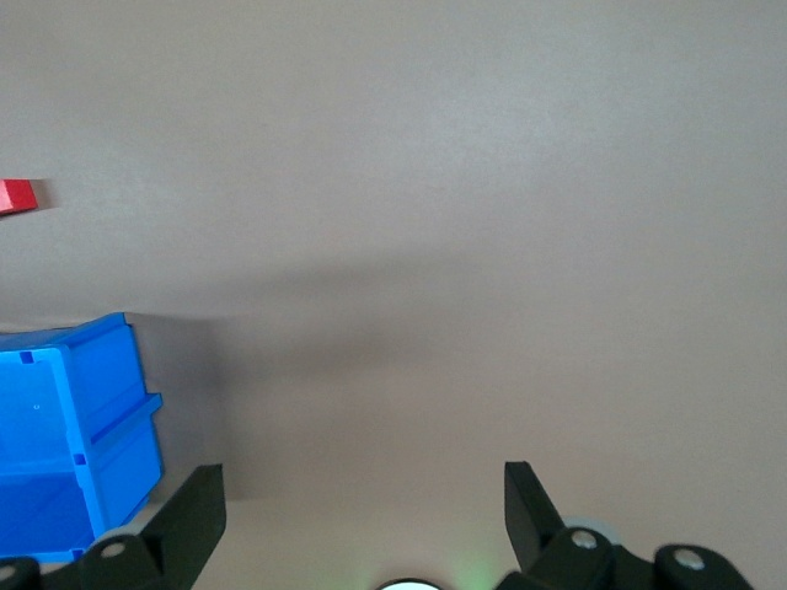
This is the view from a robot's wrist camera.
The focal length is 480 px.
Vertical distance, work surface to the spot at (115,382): 2.5 inches
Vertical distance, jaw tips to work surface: 17.0 inches
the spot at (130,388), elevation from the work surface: 1.4 inches
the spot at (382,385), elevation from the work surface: 0.0 inches
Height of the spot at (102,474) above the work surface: 5.0 inches
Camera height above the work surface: 22.7 inches
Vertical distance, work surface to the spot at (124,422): 2.9 inches
